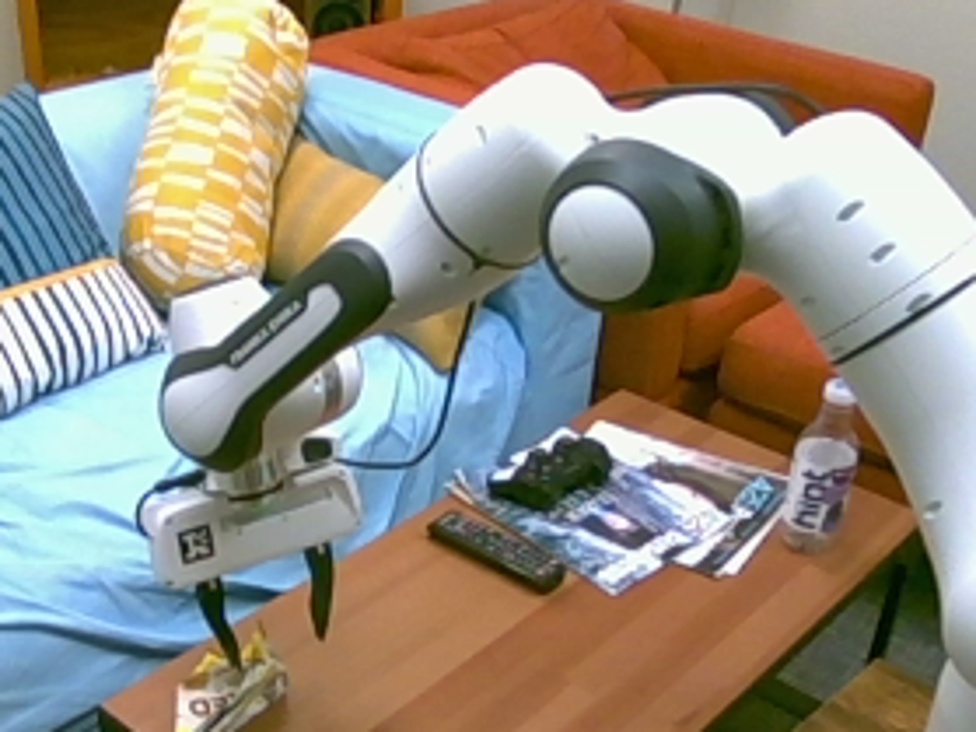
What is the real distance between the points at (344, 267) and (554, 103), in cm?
18.0
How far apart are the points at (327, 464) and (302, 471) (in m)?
0.025
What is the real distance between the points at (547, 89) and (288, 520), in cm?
50.0
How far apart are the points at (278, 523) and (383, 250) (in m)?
0.363
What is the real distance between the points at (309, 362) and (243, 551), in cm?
29.1
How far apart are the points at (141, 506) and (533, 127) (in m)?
0.503
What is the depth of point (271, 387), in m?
1.022
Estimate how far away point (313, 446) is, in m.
1.234
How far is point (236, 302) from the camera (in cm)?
115.2
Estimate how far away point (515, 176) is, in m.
0.894
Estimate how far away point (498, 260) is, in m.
0.947
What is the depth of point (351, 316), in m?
0.968
